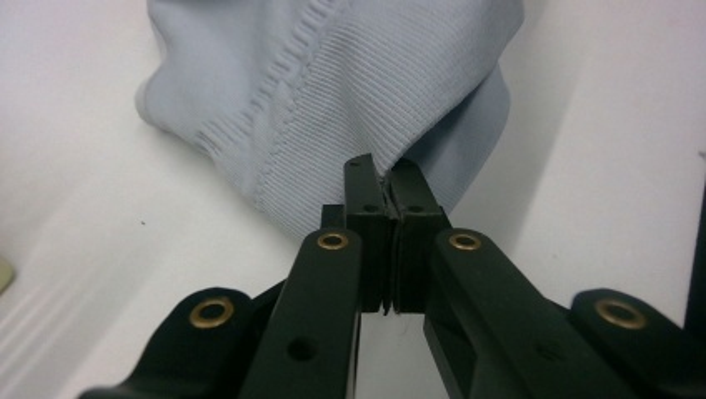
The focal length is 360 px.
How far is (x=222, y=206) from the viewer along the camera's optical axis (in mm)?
152

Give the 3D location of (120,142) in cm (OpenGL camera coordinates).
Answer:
(-12.0, 3.0, -18.5)

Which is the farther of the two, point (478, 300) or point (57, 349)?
point (57, 349)

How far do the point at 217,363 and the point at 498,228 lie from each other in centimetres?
10.4

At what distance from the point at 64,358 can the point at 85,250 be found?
4.4 cm

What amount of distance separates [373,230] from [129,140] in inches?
6.36

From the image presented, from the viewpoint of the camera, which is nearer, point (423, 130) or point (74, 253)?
point (423, 130)

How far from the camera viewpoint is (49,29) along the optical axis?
264 mm

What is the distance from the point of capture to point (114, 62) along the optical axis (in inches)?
8.91

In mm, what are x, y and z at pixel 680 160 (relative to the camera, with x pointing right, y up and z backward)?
(117, 14, -128)

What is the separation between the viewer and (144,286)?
0.139m

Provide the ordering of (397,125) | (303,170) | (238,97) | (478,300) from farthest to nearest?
(238,97), (303,170), (397,125), (478,300)

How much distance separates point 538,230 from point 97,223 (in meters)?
0.181

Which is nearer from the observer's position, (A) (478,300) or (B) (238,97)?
(A) (478,300)

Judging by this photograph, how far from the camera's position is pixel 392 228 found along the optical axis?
0.088m

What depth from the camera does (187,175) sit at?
0.542 feet

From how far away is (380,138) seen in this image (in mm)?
107

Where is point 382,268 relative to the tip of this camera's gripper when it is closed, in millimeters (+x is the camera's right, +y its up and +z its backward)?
(-3, -15, 25)

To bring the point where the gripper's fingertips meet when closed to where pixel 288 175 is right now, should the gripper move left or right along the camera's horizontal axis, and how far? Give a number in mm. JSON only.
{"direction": "left", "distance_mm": 32}

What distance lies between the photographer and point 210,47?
0.165 metres

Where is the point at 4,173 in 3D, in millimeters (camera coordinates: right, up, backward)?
(-182, 14, -188)

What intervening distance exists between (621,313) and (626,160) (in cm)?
9.5

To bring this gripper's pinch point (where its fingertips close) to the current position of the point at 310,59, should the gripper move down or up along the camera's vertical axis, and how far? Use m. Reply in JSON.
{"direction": "up", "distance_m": 0.051}

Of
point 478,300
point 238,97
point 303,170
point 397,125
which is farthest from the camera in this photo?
point 238,97

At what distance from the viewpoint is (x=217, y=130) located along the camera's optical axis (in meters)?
0.150

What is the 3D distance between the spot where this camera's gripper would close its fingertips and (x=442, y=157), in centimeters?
3.1

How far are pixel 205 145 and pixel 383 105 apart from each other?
0.088 meters
